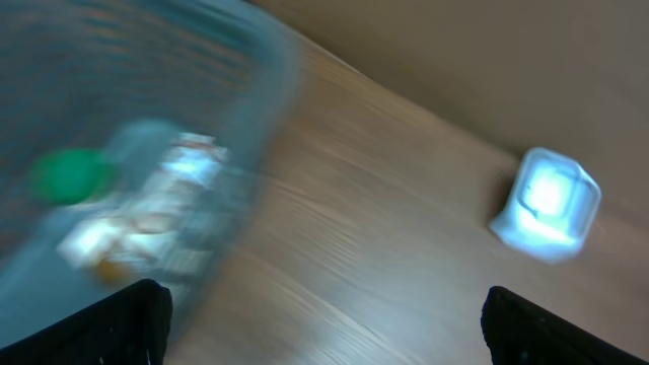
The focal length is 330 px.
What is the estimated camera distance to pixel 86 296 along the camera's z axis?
1.335 feet

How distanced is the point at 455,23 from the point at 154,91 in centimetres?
42.5

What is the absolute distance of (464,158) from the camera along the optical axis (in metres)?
0.568

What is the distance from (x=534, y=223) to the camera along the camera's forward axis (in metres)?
0.462

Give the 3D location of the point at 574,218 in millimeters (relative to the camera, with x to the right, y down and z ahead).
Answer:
(352, 49, 461)

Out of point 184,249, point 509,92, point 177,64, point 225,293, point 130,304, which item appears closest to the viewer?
point 130,304

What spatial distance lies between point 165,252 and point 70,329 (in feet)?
1.263

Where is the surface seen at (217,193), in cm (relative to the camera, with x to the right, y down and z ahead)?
(-14.8, 1.3, 44.9)

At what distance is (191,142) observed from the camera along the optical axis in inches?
18.83

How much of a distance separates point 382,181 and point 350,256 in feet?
0.437

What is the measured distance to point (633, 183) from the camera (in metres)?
0.491

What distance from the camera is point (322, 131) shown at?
1.852ft

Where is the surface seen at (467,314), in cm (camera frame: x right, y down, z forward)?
(20.4, 18.8, 46.9)

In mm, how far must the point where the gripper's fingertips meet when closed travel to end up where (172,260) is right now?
377

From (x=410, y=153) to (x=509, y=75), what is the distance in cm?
18.4

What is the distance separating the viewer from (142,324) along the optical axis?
0.280 ft

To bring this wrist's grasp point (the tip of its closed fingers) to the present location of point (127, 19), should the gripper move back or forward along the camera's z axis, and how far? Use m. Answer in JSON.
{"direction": "forward", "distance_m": 0.236}

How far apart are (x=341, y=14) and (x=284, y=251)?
409 millimetres

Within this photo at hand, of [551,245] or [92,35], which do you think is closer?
[92,35]

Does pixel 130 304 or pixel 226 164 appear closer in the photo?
pixel 130 304

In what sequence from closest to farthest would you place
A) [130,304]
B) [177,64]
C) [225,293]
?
[130,304] < [177,64] < [225,293]

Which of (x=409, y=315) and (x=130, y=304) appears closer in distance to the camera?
(x=130, y=304)

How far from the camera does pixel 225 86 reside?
13.86 inches

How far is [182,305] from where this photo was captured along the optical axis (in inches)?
17.24

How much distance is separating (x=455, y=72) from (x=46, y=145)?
569 mm

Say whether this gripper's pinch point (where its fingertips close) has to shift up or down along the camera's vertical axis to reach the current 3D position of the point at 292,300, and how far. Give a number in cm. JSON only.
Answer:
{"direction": "down", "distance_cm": 12.8}

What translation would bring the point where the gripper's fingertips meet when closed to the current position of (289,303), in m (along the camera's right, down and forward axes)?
(-0.049, 0.132, 0.359)
